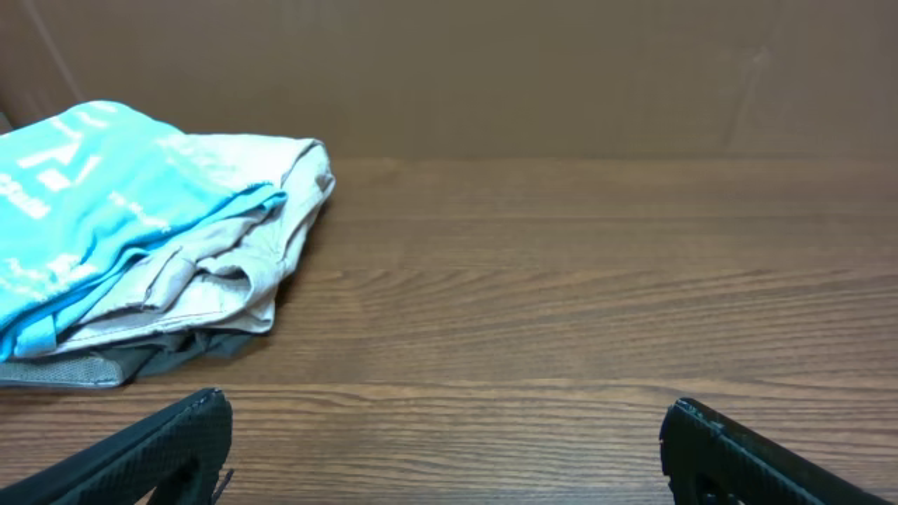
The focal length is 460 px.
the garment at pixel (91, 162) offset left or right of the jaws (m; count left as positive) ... 0.270
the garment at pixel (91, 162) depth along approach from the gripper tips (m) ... 0.263
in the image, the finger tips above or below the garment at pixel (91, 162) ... below
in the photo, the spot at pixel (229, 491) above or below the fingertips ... below
